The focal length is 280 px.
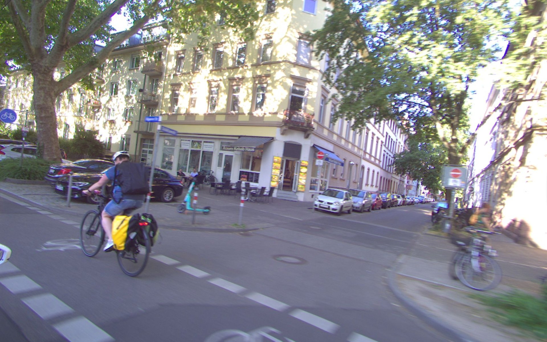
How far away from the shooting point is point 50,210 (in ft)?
26.0

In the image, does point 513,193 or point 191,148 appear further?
point 191,148

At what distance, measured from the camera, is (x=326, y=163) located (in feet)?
79.7

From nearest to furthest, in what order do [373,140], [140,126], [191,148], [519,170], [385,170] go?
[519,170] → [191,148] → [140,126] → [373,140] → [385,170]

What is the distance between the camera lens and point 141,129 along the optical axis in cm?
2791

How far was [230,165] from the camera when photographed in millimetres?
25789

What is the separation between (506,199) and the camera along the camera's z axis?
16.7 meters

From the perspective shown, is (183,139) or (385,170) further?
(385,170)

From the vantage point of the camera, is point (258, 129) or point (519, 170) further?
point (258, 129)

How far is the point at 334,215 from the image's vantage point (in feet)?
52.3

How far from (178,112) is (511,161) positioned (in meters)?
24.6

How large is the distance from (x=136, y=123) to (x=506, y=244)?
30219 millimetres

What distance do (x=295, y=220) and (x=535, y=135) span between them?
11337mm

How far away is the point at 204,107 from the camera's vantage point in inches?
929

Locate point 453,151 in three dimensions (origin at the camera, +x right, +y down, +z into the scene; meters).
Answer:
(8.61, -1.27, 13.54)

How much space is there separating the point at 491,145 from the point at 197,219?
1180 inches

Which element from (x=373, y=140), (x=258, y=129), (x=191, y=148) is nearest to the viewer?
(x=258, y=129)

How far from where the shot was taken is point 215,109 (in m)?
24.3

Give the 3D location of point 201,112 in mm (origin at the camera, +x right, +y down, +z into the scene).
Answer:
(-6138, -5357, 23667)

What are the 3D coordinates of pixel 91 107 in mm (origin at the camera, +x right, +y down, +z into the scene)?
(-21852, -8145, 33467)

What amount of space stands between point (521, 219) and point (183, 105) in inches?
951

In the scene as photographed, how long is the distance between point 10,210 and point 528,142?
2044 cm

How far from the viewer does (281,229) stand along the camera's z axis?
30.4 ft
